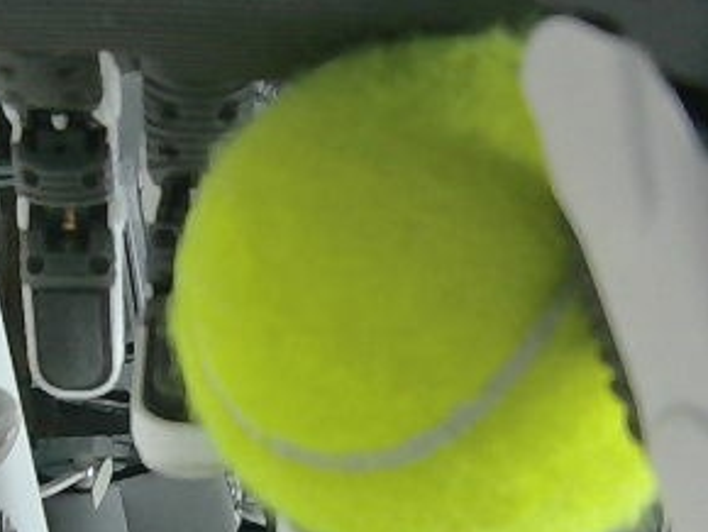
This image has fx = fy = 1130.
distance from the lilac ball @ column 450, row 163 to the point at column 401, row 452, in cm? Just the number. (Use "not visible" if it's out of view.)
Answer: not visible
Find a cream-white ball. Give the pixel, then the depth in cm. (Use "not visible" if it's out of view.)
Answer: not visible
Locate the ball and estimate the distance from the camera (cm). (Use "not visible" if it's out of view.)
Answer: column 404, row 308, 10.5 cm
